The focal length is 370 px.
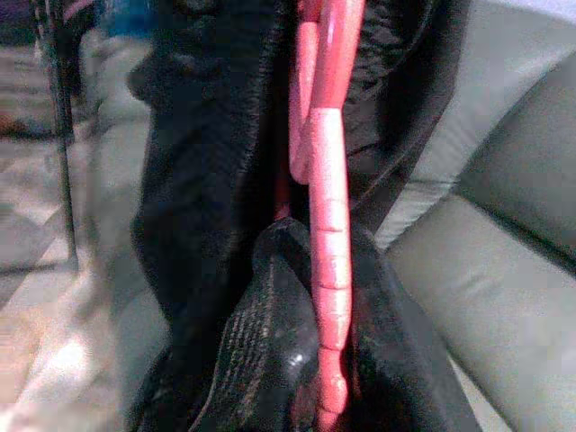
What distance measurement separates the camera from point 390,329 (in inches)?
2.29

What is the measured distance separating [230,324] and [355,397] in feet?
0.08

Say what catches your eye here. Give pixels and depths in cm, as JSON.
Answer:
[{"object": "pink bar", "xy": [328, 234], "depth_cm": 6.4}]

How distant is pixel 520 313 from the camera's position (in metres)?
0.54

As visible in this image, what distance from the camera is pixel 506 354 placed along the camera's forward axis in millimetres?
521

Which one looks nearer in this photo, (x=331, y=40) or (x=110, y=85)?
(x=331, y=40)

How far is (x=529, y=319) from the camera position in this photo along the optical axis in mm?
532

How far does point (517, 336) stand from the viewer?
0.53 metres

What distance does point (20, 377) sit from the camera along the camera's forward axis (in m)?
0.77

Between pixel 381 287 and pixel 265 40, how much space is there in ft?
0.22

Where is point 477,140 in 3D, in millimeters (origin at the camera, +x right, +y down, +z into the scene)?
(354, -131, 675)

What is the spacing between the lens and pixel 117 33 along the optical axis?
99.1cm

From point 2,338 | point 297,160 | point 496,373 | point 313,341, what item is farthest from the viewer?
point 2,338

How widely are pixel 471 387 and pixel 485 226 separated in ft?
0.89

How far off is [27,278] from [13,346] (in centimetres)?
19.1

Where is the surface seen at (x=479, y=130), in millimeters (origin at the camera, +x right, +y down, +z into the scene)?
(355, -148, 670)

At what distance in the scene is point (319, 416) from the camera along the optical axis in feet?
0.20
